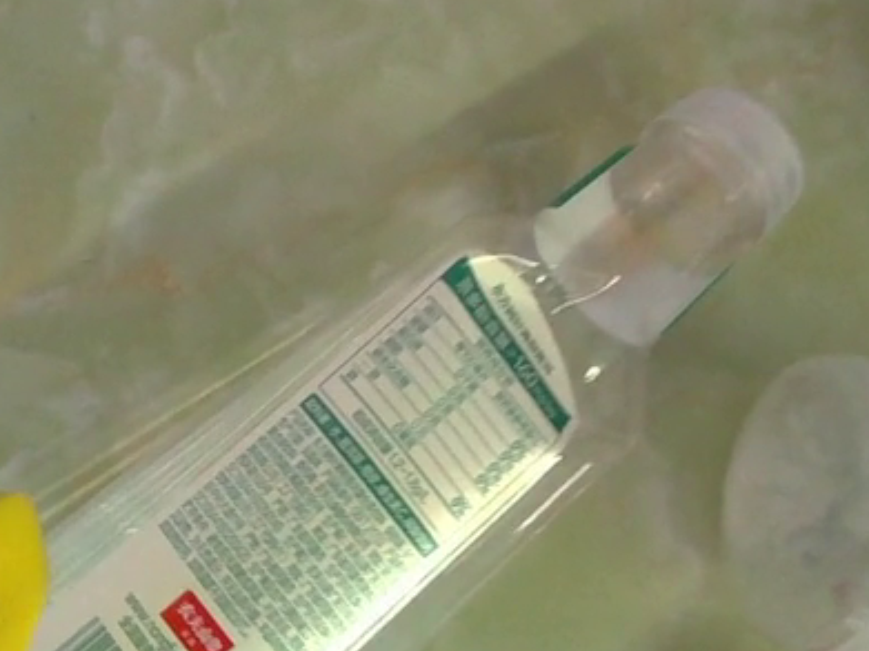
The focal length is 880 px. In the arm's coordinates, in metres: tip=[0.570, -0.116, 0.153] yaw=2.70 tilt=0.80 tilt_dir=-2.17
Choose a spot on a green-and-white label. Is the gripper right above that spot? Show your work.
Green-and-white label: pixel (274, 563)
Spot straight below the gripper: (415, 475)
Gap right in the image ~ -0.024 m
Gap up in the image ~ -0.015 m
Image right, in the arm's axes = (cos(yaw), sin(yaw)) = (cos(2.70), sin(2.70)) = (-0.904, 0.427)
Image up, in the arm's axes = (-sin(yaw), cos(yaw)) = (-0.427, -0.904)
Move = gap right * image right + gap up * image up = -0.024 * (-0.904, 0.427) + (-0.015) * (-0.427, -0.904) = (0.028, 0.003) m
Target = tip + move = (0.570, -0.116) + (0.028, 0.003) = (0.598, -0.113) m
Distance to move = sqrt(0.028**2 + 0.003**2) = 0.028 m
Lined up (within 0.02 m)? 0.028 >= 0.02, so no
